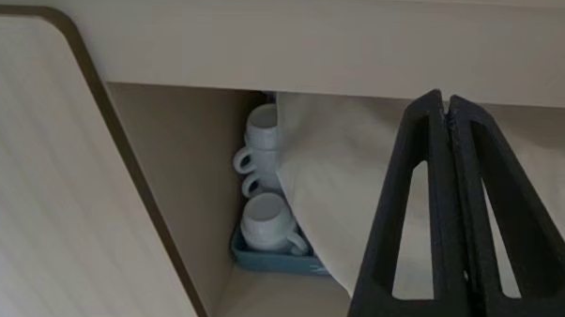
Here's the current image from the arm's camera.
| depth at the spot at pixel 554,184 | 633 mm |
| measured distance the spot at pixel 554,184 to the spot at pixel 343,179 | 243 mm |
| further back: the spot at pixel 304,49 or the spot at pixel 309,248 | the spot at pixel 309,248 |
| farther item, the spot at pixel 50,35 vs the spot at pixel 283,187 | the spot at pixel 283,187 |
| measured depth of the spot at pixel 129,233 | 674 mm |
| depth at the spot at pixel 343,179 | 729 mm |
